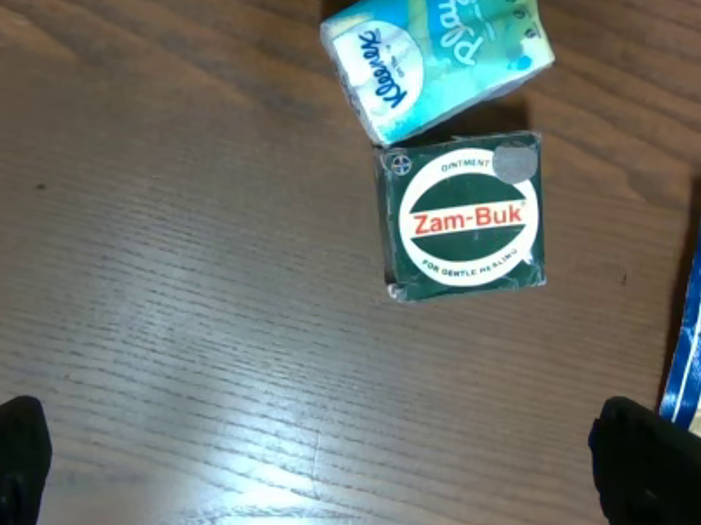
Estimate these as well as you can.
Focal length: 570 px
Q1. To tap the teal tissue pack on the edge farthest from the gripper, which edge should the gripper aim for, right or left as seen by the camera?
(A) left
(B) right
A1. (B) right

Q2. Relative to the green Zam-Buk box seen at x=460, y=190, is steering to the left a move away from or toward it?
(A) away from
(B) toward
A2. (A) away from

